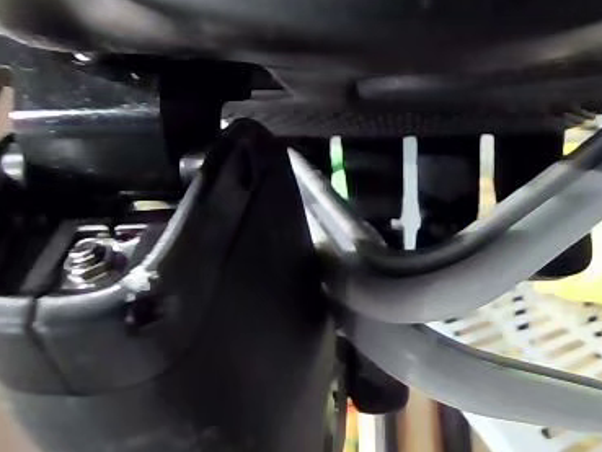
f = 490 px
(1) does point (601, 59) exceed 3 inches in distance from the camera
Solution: no
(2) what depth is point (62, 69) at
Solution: 0.063 metres
